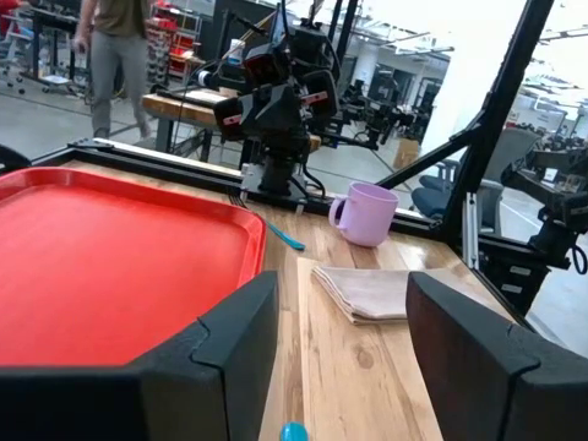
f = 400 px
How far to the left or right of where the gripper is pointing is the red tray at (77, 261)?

About 0.261 m left, I think.

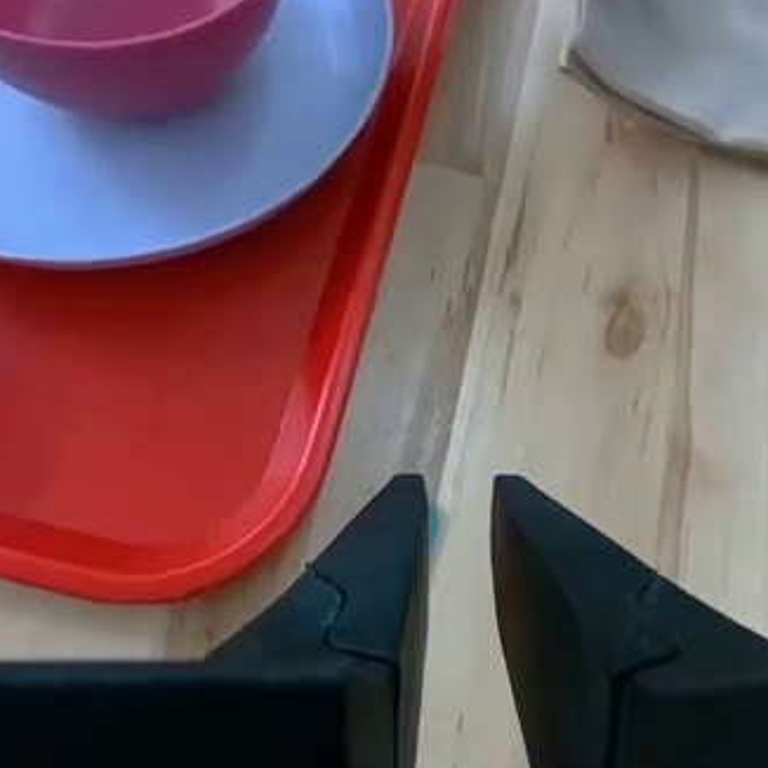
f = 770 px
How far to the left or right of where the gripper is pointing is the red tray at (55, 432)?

About 0.140 m left, I think.

